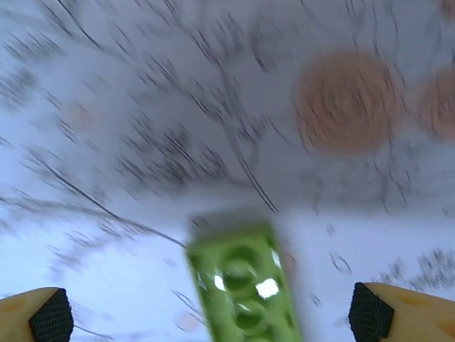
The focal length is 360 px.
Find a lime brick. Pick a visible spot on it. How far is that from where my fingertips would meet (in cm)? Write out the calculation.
Where the fingertips would meet: pixel (211, 302), depth ≈ 9.3 cm
Lime brick: pixel (249, 308), depth ≈ 13.3 cm
Forward = object depth - fingertip depth = 13.3 - 9.3 = 4.0 cm
Right of the fingertips ≈ 1.5 cm
Down from the fingertips ≈ 1.8 cm
Distance = √(forward² + right² + down²) = √(4.0² + 1.5² + 1.8²) = 4.6 cm
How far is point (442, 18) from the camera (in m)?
0.126
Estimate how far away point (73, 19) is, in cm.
12.2
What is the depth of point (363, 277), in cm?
14.3
